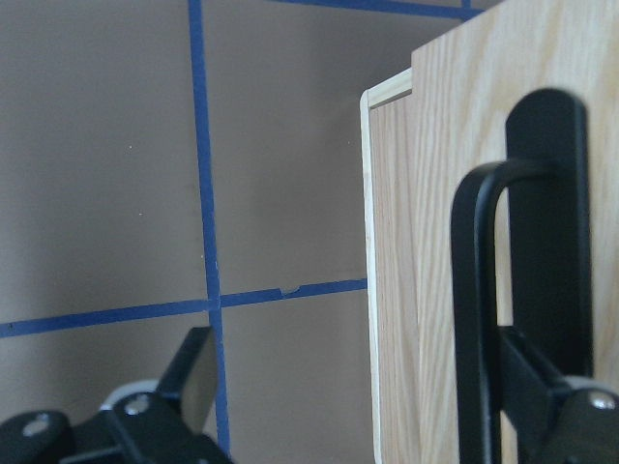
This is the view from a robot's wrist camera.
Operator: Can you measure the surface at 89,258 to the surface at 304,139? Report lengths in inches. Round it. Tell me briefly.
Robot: 7 in
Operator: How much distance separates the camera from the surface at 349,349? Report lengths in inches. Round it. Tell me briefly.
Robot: Maybe 16 in.
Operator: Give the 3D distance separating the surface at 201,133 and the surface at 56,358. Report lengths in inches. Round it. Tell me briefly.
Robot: Approximately 8 in.
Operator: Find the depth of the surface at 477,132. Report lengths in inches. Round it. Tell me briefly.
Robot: 8 in or so.
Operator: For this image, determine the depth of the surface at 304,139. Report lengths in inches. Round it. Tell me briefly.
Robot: Somewhere near 15 in.
